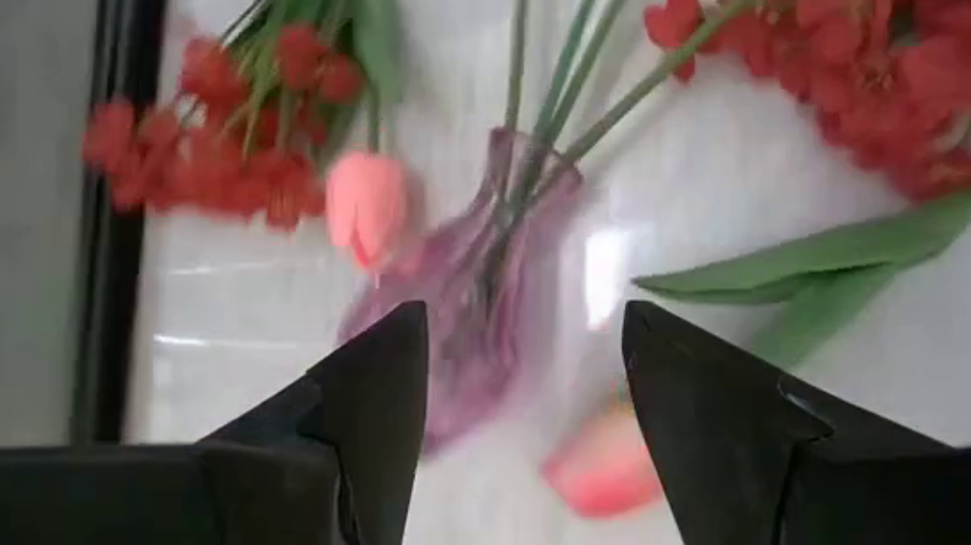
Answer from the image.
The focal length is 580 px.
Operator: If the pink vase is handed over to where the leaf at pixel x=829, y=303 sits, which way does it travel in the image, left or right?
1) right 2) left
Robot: 1
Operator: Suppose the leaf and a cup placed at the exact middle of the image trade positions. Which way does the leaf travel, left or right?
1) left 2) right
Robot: 1
